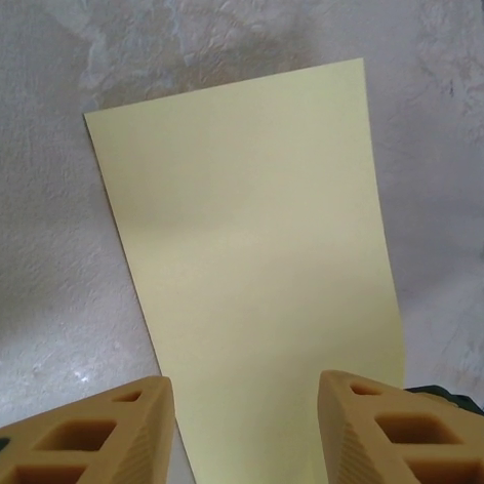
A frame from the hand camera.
What's the z-distance of the yellow paper near 241,189 from the camera?
approximately 15.0cm
How far above or below the gripper's pointing line is the yellow paper near 241,189 in the wrist camera image?
2.5cm up
